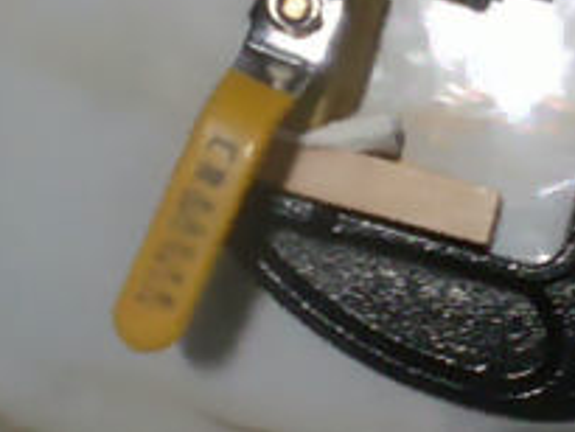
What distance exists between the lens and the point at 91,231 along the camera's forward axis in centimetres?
36.5

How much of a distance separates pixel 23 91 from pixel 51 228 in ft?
0.13

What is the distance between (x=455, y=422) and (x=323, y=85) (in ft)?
0.33

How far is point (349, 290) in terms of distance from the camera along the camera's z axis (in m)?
0.34

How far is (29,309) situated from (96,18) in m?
0.08

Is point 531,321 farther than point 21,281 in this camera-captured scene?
No

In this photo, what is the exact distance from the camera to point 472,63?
1.143 feet

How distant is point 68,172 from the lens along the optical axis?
36.6 cm

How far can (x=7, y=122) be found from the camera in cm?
36.9

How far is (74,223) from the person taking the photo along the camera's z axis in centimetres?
36.6

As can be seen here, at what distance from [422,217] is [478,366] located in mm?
44

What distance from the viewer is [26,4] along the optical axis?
368 mm

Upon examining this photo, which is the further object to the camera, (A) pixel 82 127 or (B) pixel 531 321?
(A) pixel 82 127

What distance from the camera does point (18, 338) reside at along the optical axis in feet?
1.21

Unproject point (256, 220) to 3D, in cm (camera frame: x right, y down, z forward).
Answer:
(-0.8, 0.1, 33.9)

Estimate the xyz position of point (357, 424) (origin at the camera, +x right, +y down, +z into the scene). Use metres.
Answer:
(0.019, 0.058, 0.352)

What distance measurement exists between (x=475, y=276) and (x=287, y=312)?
0.06 metres

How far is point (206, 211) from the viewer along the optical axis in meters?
0.29

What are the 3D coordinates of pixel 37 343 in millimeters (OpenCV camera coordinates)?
(-69, 36, 367)

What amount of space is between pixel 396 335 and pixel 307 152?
54 mm
